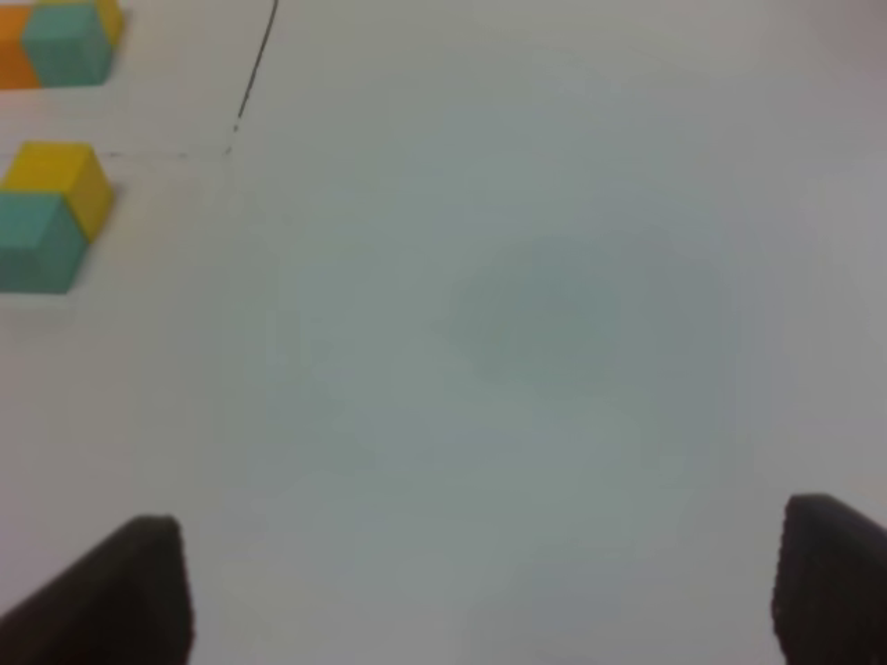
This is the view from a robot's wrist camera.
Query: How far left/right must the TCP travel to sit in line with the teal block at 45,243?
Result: 19.1 centimeters left
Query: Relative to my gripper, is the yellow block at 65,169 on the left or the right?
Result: Left
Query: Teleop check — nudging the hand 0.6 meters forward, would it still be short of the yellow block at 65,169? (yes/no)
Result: No
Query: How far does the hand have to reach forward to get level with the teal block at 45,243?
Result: 31.2 centimeters
